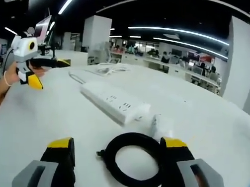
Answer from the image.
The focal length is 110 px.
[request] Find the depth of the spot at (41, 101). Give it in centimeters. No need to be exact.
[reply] approximately 23 centimeters
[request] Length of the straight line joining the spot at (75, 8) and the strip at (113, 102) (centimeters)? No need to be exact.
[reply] approximately 503 centimeters
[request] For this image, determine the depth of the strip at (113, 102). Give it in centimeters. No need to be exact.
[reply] approximately 25 centimeters
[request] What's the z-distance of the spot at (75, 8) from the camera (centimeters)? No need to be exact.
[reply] approximately 300 centimeters
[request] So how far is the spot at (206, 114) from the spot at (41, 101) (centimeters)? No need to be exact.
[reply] approximately 56 centimeters
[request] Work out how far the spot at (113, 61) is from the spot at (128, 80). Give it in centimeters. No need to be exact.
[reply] approximately 323 centimeters
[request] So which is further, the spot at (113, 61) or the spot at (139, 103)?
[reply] the spot at (113, 61)
